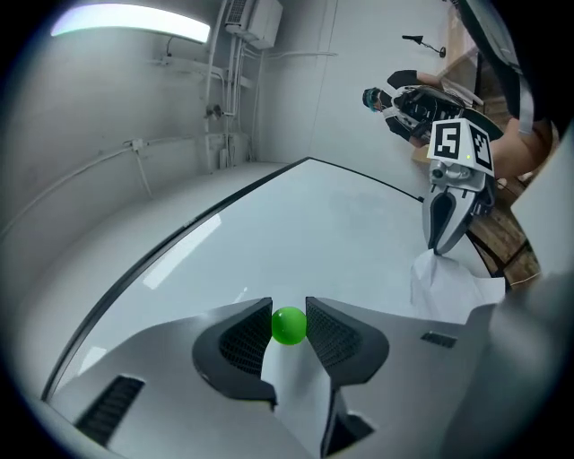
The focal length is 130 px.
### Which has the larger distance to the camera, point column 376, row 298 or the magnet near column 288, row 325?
Point column 376, row 298.

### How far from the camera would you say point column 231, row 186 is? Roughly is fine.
1292 mm.

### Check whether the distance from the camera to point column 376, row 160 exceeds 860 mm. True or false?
True.

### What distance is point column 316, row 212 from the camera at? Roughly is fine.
246 mm.

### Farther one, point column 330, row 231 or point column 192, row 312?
Point column 330, row 231.

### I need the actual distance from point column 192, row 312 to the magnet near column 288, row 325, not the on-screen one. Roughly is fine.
88 mm.

